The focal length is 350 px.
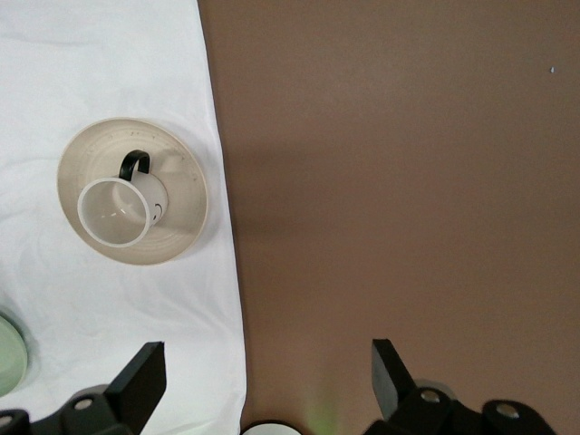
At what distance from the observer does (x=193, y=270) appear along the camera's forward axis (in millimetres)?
585

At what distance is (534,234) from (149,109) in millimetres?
626

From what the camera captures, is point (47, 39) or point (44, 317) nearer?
point (47, 39)

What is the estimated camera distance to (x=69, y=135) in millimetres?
527

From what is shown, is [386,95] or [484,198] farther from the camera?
[484,198]

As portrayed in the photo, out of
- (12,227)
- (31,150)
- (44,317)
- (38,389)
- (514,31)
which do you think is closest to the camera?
(514,31)

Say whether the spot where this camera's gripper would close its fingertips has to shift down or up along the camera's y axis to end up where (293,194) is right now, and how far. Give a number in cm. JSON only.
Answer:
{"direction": "up", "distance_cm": 9.8}

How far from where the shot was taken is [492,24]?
1.544ft

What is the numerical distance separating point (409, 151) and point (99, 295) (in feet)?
1.856

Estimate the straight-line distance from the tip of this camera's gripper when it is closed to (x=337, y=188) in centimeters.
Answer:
40.2

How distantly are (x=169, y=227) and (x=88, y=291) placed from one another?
0.197 metres

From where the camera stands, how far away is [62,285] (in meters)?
0.599

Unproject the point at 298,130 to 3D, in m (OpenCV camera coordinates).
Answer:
(0.009, -0.130, 0.520)

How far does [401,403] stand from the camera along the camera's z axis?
0.346ft

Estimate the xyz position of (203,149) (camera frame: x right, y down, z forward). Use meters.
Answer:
(-0.134, -0.105, 0.527)

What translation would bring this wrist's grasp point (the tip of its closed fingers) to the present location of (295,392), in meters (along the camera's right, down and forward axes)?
(0.018, 0.269, 0.496)

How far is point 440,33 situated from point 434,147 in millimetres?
155

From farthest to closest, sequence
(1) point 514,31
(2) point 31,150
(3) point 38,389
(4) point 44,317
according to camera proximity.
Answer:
1. (3) point 38,389
2. (4) point 44,317
3. (2) point 31,150
4. (1) point 514,31

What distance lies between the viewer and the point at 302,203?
55.2 centimetres

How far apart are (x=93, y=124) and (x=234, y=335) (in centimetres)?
40.5

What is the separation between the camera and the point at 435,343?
0.619 m

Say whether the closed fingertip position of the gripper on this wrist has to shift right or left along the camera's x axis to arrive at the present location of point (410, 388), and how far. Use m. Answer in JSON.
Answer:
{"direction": "right", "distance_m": 0.049}

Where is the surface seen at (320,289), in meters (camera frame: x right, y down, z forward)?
(0.047, 0.120, 0.595)

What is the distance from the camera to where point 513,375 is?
2.083 ft

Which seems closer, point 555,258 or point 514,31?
point 514,31

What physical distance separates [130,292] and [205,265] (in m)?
0.144

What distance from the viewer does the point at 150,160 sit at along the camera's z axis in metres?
0.531
